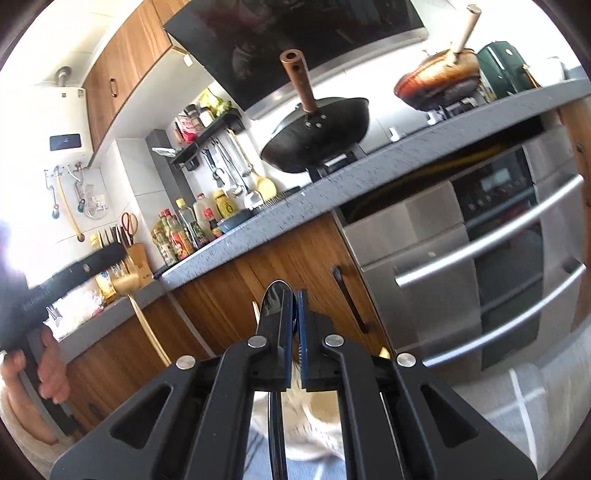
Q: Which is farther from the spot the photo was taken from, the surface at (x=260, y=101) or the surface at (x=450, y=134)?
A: surface at (x=260, y=101)
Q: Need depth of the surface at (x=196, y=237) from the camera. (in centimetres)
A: 87.2
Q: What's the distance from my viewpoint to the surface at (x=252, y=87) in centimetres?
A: 74.7
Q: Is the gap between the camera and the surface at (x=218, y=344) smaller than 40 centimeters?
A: No.
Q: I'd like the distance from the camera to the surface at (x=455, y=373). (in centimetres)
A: 37.3
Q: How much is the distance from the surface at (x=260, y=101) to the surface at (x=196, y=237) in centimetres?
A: 62.0
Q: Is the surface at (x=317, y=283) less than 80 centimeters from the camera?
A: Yes.
